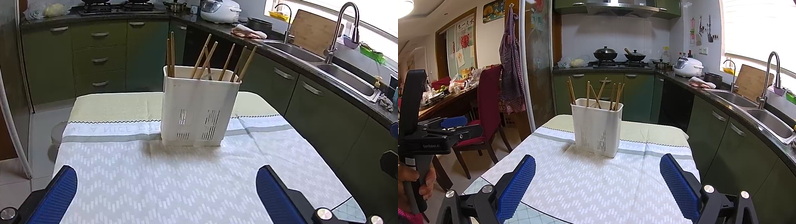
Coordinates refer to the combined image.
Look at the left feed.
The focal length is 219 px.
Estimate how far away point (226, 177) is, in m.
0.393
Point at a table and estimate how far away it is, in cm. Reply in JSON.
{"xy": [167, 208], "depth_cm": 32.5}
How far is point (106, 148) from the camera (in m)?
0.434
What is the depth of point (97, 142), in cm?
44.7
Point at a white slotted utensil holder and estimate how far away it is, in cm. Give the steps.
Pixel: (199, 107)
Edges: (162, 105), (232, 108)
Apparent span = sqrt((232 - 162)^2 + (108 - 105)^2) = 70 px
Real span ≈ 13.8 cm
Distance from the camera = focal length * real span / apparent span = 219 * 13.8 / 70 = 43.2 cm
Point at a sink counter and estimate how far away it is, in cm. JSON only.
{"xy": [341, 73], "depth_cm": 96.4}
